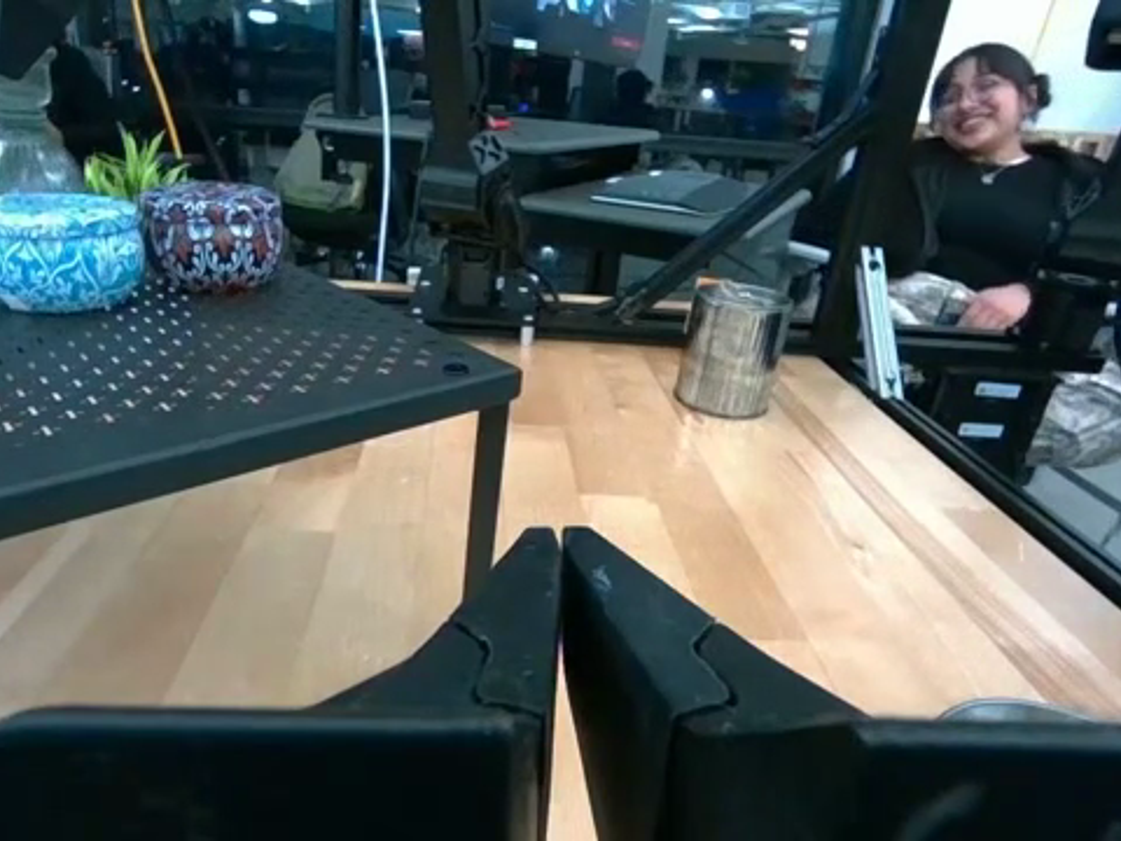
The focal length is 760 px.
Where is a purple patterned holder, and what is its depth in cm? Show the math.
Pixel: (213, 223)
Opposite edges: (212, 183), (212, 290)
Apparent size = 290 − 183 = 107 px
Actual size ≈ 4.6 cm
Depth = focal length × actual size ÷ apparent size = 760 × 4.6 ÷ 107 = 32.7 cm
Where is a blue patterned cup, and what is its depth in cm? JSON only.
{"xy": [52, 241], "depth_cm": 27.9}
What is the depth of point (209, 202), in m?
0.319
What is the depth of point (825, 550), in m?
0.429
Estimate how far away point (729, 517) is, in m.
0.457
